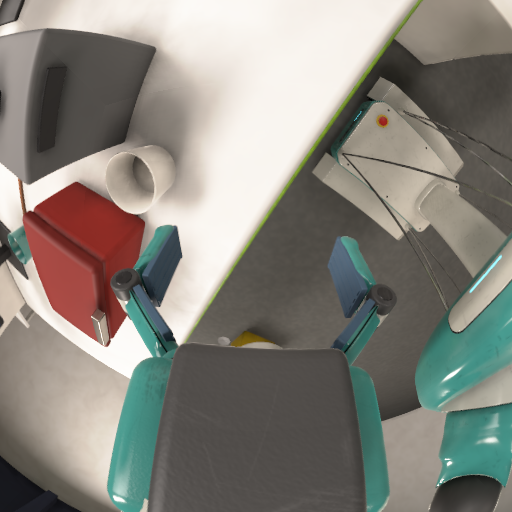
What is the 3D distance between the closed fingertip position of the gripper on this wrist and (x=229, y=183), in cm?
13.9

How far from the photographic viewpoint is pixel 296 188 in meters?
1.002

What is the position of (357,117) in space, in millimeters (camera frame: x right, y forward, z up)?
(359, 625, 490)

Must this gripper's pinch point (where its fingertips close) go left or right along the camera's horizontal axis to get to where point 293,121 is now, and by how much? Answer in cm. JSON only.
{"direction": "right", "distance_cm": 3.7}

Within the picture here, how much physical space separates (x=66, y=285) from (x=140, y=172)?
0.639 feet

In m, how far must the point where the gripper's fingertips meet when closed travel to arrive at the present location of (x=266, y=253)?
1.121

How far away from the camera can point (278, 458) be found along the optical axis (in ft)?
0.070

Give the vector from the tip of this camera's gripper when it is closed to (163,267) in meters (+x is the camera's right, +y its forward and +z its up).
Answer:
(-0.049, -0.027, -0.013)

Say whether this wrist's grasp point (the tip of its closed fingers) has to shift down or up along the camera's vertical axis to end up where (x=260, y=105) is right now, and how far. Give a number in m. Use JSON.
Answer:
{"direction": "up", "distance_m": 0.145}

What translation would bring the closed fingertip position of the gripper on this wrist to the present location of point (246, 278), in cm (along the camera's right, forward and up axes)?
(-6.0, 126.1, -14.8)

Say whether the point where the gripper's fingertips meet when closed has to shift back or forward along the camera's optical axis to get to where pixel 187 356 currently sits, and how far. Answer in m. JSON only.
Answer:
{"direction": "back", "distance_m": 0.103}

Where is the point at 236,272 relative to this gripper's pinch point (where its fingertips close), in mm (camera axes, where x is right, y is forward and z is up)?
(-122, 1244, -109)

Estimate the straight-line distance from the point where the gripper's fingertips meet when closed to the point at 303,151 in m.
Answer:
0.139

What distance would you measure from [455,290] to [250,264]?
5.038ft

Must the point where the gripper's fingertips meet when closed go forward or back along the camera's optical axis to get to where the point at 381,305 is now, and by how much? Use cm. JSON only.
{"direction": "back", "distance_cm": 4.8}

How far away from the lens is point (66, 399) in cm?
228.7

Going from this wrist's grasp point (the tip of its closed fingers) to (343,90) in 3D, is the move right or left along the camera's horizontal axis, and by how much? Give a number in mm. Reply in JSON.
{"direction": "right", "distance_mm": 86}

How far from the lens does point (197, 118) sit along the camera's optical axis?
20.4cm

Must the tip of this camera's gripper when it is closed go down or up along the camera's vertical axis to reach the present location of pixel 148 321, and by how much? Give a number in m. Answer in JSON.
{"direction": "down", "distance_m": 0.031}

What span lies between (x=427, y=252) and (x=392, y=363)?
56.56 inches
